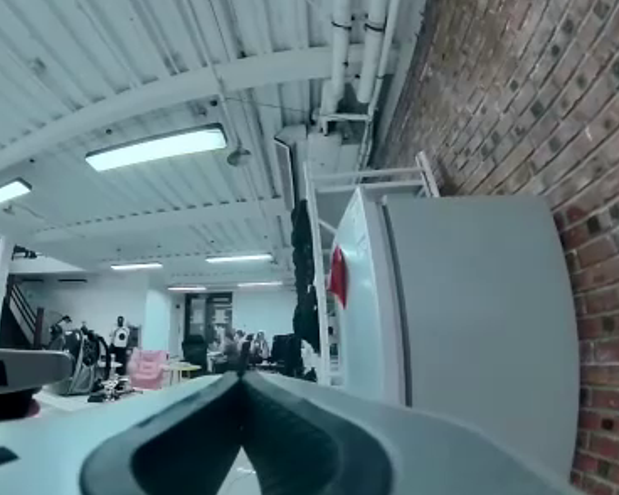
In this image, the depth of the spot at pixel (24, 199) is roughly 2031 millimeters.
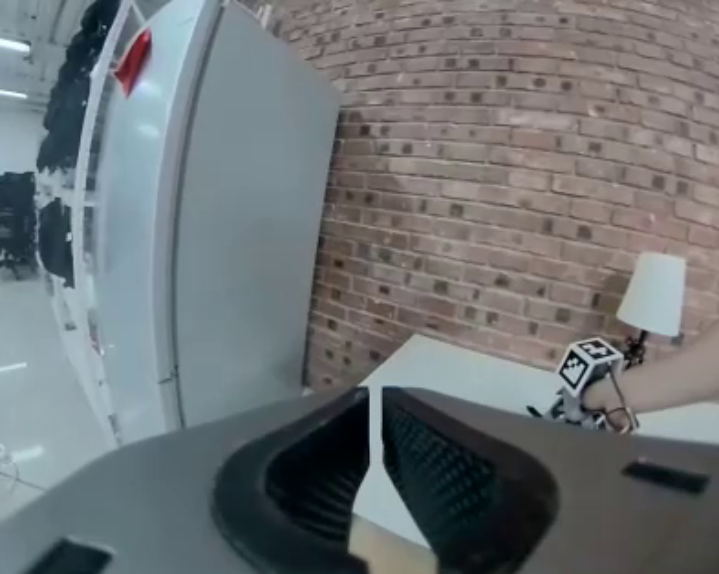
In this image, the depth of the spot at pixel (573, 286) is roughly 639 millimeters.
